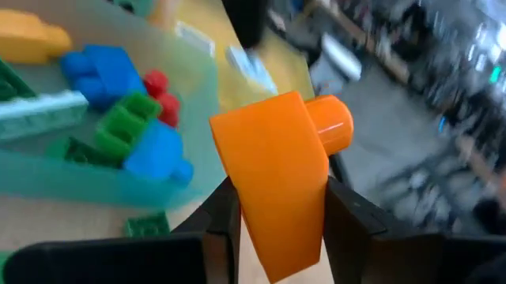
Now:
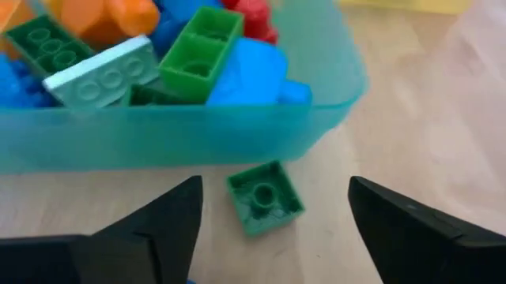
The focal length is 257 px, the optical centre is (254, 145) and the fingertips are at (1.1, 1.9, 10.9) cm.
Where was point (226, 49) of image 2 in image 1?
[145, 126]
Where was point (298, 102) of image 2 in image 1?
[184, 176]
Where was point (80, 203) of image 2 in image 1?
out of view
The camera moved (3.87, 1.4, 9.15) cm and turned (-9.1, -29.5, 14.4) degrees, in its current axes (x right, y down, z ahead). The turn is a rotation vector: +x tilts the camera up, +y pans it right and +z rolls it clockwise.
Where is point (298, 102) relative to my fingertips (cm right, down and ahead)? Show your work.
In image 1: (184, 176)
Lens distortion: small
Without the rotation = (184, 176) rotated by (9.1, 29.5, -14.4) degrees = (323, 134)
Disparity in y = 134 - 102 = 32 px
Pixels from centre = 134 - 145 = -11 px
Depth = (focal length * move down - pixels from centre * move ahead) / disparity = (257 * 1.4 - (-11) * 9.15) / 32 = (359.8 - (-100.65)) / 32 = 460.45 / 32 = 14.4 cm
Right of the camera = (x - centre x) * depth / focal length = (298 - 254) * 14.4 / 257 = 2.5 cm
Down from the camera = (y - centre y) * depth / focal length = (102 - 145) * 14.4 / 257 = -2.4 cm
From the fingertips = (right, down, depth) - fingertips = (2.5, -2.4, 14.4) - (1.1, 1.9, 10.9) = (1.4, -4.3, 3.5) cm
Between the fingers? no
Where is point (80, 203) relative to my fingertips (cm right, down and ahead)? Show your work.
In image 1: out of view, so can't triangulate
Depth by eye ≈ 14.0 cm
Right of the camera = (x - centre x) * depth / focal length = (80 - 254) * 14.0 / 257 = -9.5 cm
Down from the camera = (y - centre y) * depth / focal length = (203 - 145) * 14.0 / 257 = 3.2 cm
From the fingertips = (right, down, depth) - fingertips = (-9.5, 3.2, 14.0) - (1.1, 1.9, 10.9) = (-10.6, 1.3, 3.1) cm
Between the fingers? no
